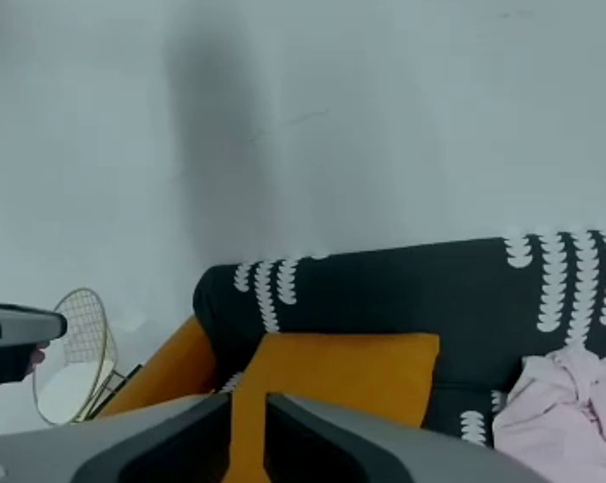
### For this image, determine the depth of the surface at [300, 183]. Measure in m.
About 0.620m.

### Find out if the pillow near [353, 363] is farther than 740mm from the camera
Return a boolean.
False

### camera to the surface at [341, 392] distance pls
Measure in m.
About 0.455m.

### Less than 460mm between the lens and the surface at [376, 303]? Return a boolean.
False

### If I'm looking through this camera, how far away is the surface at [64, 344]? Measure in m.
About 0.958m.

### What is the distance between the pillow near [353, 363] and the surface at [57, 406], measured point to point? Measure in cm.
About 128.4cm.

